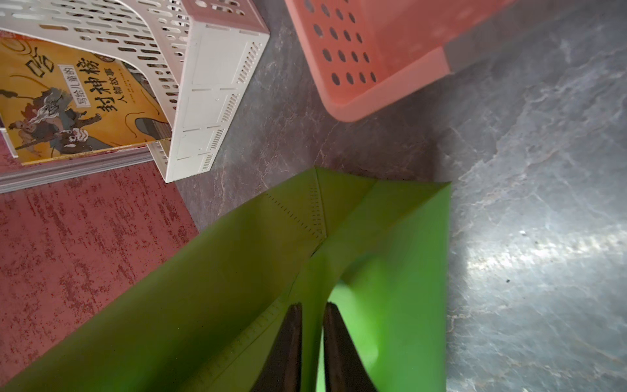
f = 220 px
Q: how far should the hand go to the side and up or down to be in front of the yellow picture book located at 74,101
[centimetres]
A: 29.5 cm left; 6.0 cm up
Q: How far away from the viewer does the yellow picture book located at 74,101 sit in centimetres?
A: 27.2 cm
